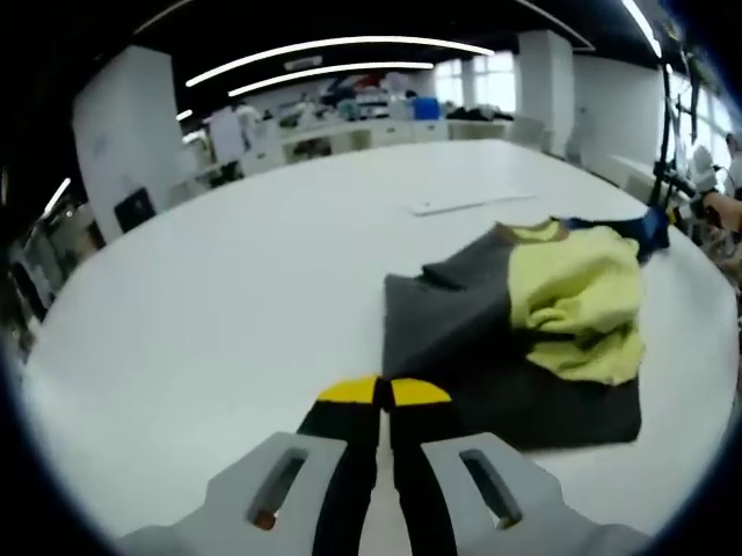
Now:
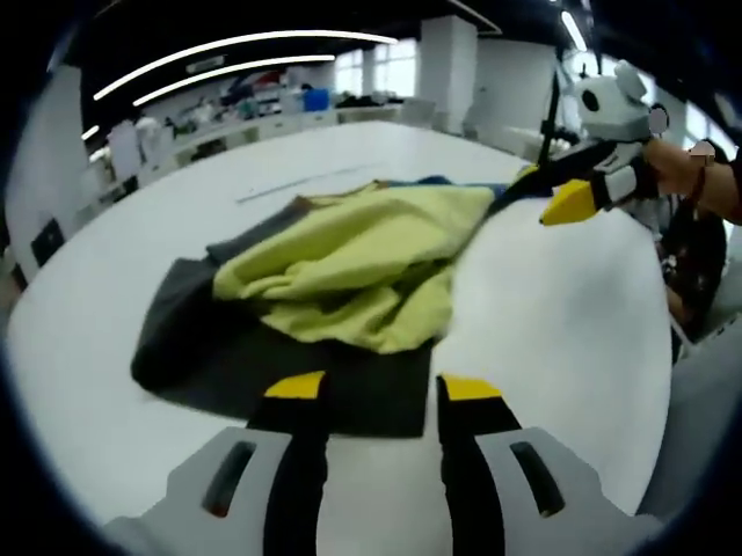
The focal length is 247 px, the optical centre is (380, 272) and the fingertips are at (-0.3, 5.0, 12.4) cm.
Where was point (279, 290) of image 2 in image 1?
[559, 324]
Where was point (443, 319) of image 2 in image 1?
[641, 355]
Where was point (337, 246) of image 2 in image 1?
[585, 286]
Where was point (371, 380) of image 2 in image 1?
[607, 406]
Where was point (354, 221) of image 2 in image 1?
[594, 265]
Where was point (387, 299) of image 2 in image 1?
[617, 341]
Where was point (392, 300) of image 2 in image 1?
[618, 341]
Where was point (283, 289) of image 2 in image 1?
[562, 323]
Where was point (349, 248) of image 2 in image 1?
[594, 290]
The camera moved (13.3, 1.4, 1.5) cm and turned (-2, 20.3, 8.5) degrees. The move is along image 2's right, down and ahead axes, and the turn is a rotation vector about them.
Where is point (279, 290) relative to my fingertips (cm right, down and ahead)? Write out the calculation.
In image 1: (559, 324)
Lens distortion: too large to triangulate
Depth ~ 15.0 cm
Right of the camera ~ -6.5 cm
Down from the camera ~ 1.1 cm
From the fingertips = (right, down, depth) - fingertips = (-6.5, 1.1, 15.0) - (-0.3, 5.0, 12.4) = (-6.2, -3.9, 2.6) cm
Would closing now pinch that exact spot? no
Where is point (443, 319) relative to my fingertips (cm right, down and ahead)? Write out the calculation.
In image 1: (641, 355)
Lens distortion: too large to triangulate
Depth ~ 15.6 cm
Right of the camera = (x - centre x) * depth / focal length = (443 - 380) * 15.6 / 247 = 4.0 cm
Down from the camera = (y - centre y) * depth / focal length = (319 - 272) * 15.6 / 247 = 3.0 cm
From the fingertips = (right, down, depth) - fingertips = (4.0, 3.0, 15.6) - (-0.3, 5.0, 12.4) = (4.3, -2.0, 3.2) cm
Would closing now pinch that exact spot? no
